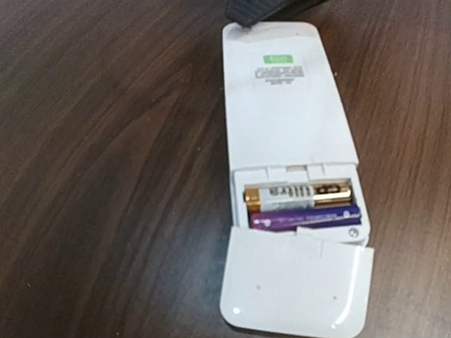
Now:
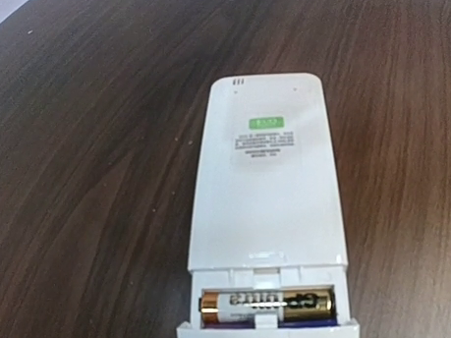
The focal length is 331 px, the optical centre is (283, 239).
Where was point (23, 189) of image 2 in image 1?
[55, 114]
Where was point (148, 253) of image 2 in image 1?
[192, 187]
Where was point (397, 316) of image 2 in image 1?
[406, 269]
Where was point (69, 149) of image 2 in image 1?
[108, 81]
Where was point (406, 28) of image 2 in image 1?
[434, 25]
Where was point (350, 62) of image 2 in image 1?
[383, 47]
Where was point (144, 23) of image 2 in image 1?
out of view
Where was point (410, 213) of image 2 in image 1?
[423, 187]
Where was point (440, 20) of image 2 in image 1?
out of view
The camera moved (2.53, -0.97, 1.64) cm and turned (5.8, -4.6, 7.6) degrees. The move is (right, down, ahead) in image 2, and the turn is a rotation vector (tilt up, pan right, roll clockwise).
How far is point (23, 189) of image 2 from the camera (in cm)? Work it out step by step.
Same point in image 1: (55, 114)
Lens distortion: too large to triangulate
Depth ≈ 14.9 cm
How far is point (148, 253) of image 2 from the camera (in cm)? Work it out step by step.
Same point in image 1: (192, 187)
Lens distortion: too large to triangulate
Depth ≈ 12.9 cm
